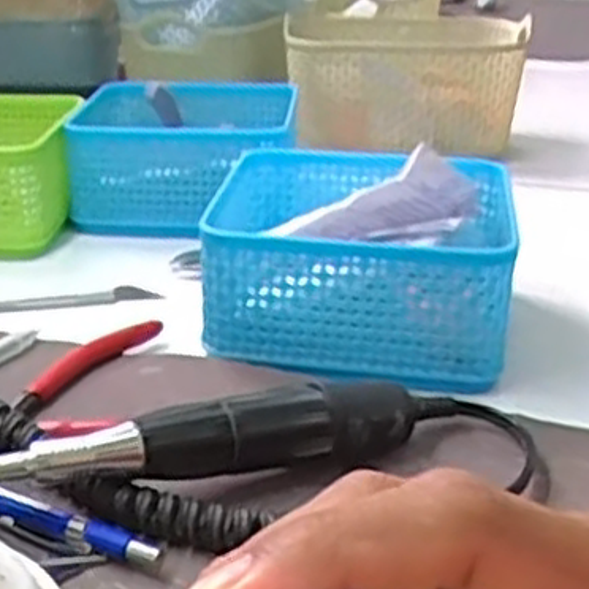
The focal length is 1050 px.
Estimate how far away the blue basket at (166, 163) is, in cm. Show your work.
Edges: (65, 143), (294, 143)
Real size ~ 14.1 cm
Size in the image = 294 - 65 = 229 px
Distance from the camera = focal length * real size / size in the image = 1050 * 14.1 / 229 = 64.7 cm
